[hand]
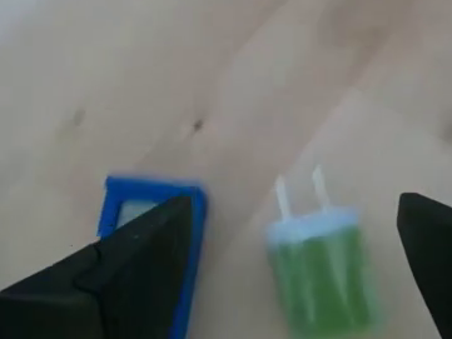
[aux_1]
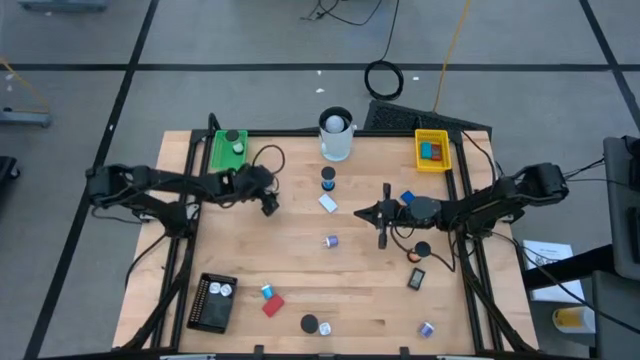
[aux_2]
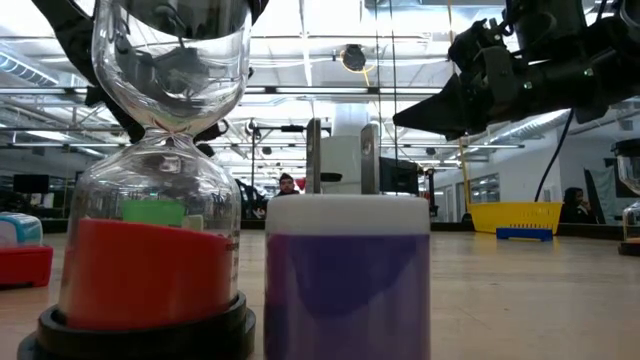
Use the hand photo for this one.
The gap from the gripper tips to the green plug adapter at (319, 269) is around 2.4cm.
